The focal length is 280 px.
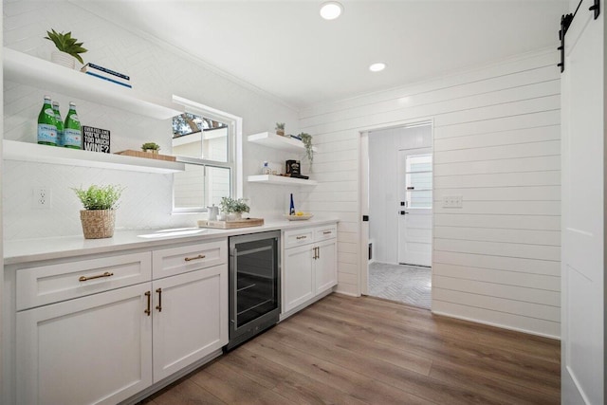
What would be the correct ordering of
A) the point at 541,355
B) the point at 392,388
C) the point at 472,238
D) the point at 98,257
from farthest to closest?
the point at 472,238
the point at 541,355
the point at 392,388
the point at 98,257

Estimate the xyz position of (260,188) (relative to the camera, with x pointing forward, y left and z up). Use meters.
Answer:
(3.38, 0.52, 0.17)

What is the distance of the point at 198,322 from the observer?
6.27ft

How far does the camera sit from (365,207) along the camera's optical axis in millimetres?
3564

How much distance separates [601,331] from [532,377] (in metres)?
1.18

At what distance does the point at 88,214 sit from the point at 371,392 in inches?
80.0

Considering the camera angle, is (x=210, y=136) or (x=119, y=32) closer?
(x=119, y=32)

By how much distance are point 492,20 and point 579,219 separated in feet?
5.55

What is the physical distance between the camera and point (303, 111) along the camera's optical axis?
4023mm

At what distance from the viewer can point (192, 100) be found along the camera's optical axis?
260 centimetres

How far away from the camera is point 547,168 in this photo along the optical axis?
2486 mm

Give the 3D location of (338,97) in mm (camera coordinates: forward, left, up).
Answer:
(3615, -449, 1364)

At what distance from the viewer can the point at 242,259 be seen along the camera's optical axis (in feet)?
7.43

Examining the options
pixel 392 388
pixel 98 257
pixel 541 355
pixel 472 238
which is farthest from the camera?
pixel 472 238

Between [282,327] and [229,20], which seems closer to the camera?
[229,20]

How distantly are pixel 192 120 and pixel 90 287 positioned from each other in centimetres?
179

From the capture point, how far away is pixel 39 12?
1.71 metres

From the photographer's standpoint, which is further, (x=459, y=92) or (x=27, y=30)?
(x=459, y=92)

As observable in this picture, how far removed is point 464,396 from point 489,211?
172cm

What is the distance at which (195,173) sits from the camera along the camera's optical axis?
272cm

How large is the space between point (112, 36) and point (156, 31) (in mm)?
316

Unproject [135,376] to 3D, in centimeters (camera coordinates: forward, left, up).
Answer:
(157, 94, -97)

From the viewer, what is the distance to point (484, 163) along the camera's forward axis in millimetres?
2758
